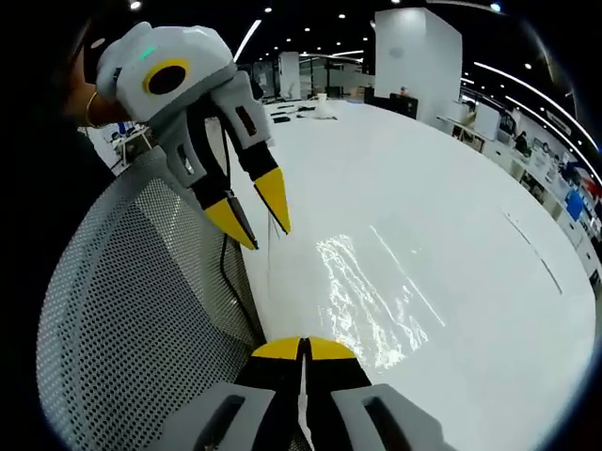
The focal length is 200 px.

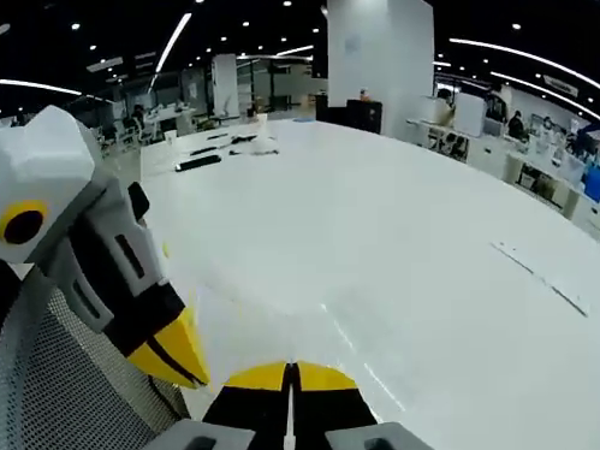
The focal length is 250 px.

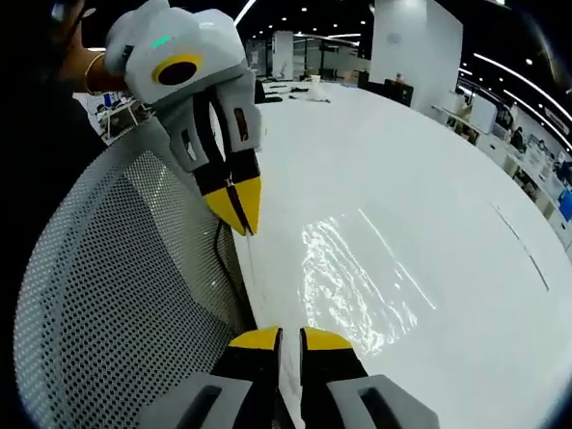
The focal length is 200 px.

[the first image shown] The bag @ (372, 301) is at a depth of 19.6 centimetres.
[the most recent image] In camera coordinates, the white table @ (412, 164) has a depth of 40.6 centimetres.
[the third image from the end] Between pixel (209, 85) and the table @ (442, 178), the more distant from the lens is the table @ (442, 178).
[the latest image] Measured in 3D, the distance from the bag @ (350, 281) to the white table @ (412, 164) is 36.3 centimetres.
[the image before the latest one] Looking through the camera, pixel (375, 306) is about 30.6 centimetres away.
